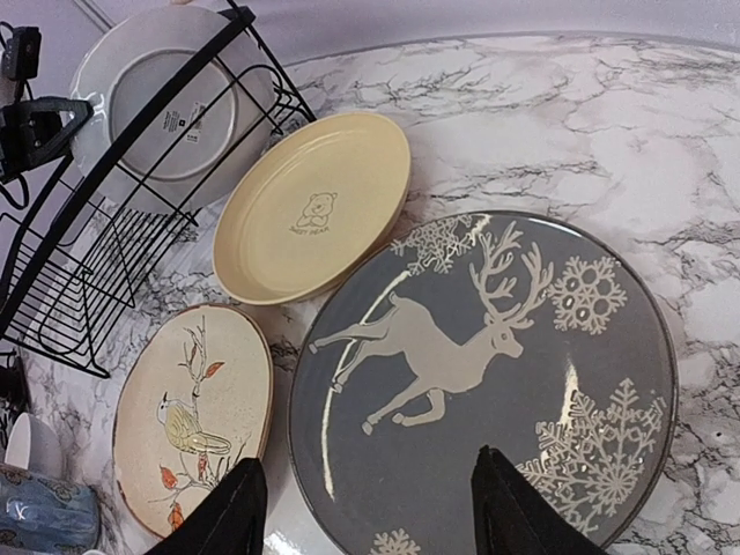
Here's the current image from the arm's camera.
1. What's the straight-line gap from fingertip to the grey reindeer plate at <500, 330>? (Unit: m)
about 0.137 meters
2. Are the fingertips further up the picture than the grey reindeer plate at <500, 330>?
no
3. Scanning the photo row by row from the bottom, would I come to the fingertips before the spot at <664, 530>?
no
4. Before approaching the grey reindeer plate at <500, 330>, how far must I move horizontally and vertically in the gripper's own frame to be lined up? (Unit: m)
right by 0.074 meters, then down by 0.032 meters
